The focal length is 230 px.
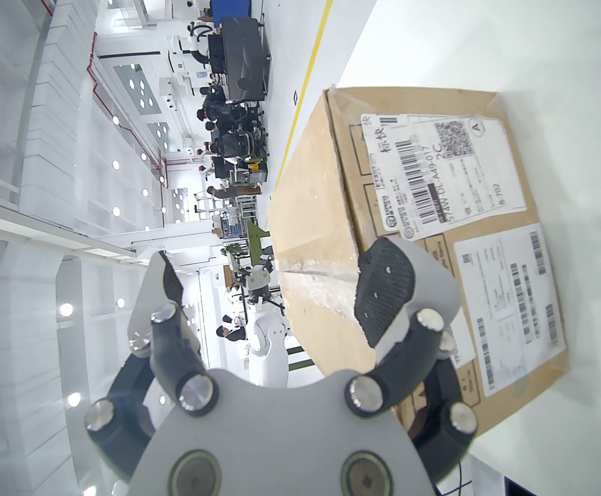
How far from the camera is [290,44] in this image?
2305 mm

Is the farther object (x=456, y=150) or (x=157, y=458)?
(x=456, y=150)

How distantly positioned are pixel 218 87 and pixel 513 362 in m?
4.63

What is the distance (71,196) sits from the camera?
389.6 cm

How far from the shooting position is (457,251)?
0.445 feet

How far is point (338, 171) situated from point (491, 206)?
11.3 cm

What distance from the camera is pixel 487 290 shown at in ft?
0.45

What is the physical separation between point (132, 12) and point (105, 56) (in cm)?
119.8

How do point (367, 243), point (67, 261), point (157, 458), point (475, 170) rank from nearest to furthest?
point (157, 458) → point (367, 243) → point (475, 170) → point (67, 261)

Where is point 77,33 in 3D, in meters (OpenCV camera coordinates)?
(-4.073, -3.837, 3.641)

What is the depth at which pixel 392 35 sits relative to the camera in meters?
0.26

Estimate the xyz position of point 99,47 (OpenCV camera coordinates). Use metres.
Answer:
(-4.222, -4.113, 4.354)

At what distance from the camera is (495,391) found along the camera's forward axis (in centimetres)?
13.4

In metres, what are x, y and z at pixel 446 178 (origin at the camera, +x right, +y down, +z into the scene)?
(0.098, -0.038, 0.139)

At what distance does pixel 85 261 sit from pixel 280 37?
5.29m

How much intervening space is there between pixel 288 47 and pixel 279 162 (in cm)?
146.6

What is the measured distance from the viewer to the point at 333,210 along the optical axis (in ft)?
0.48

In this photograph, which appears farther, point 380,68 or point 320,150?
point 380,68

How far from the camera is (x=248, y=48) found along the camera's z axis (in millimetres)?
2934

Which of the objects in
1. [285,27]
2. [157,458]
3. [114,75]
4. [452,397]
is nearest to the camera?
[157,458]

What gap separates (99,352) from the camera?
166.74 inches

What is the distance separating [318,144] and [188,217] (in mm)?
7132
